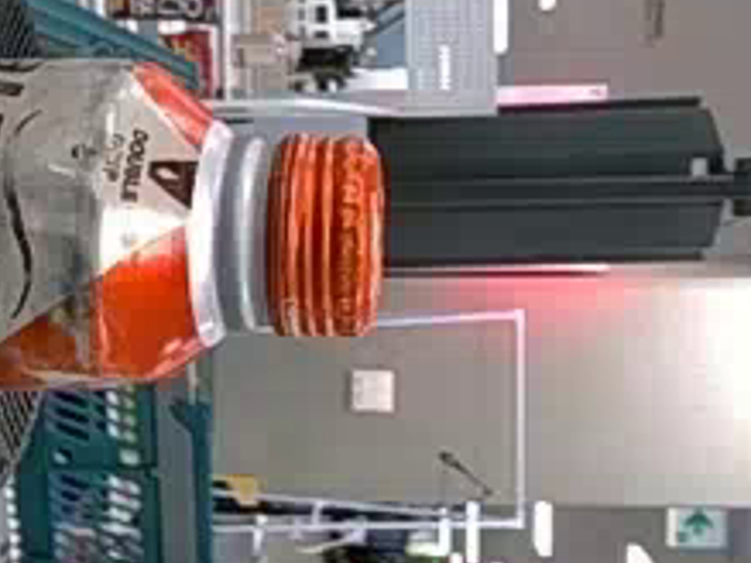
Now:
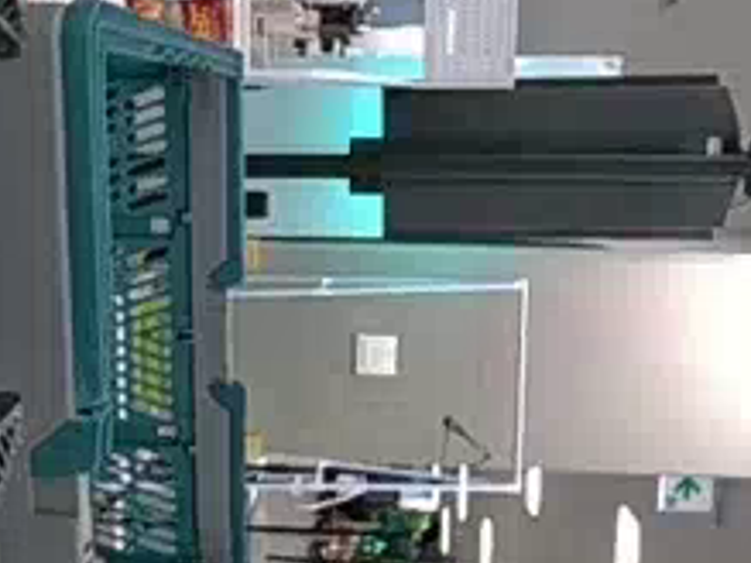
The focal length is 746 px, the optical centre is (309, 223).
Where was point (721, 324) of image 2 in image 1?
[720, 349]
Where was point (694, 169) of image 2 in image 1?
[681, 190]
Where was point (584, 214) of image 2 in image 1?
[572, 238]
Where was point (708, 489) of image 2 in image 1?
[720, 524]
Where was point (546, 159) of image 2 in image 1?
[531, 183]
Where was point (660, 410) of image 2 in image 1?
[662, 439]
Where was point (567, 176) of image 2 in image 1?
[552, 200]
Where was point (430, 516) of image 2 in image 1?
[439, 561]
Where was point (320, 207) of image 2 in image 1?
hidden
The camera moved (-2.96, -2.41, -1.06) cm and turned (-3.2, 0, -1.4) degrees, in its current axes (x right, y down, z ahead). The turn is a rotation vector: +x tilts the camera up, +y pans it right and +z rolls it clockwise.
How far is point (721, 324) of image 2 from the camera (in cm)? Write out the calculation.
Same point in image 1: (720, 349)
Lens distortion: small
With the camera's turn undone = (720, 349) rotated by (3.2, 0, 1.4) degrees = (714, 316)
Parallax in y = 316 − 324 = -8 px, too small to triangulate
Depth ≈ 220.3 cm
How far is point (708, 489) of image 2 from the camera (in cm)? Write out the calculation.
Same point in image 1: (720, 524)
Lens distortion: small
With the camera's turn undone = (720, 524) rotated by (3.2, 0, 1.4) degrees = (705, 486)
Parallax in x = 705 − 708 = -3 px, too small to triangulate
Depth ≈ 325.1 cm
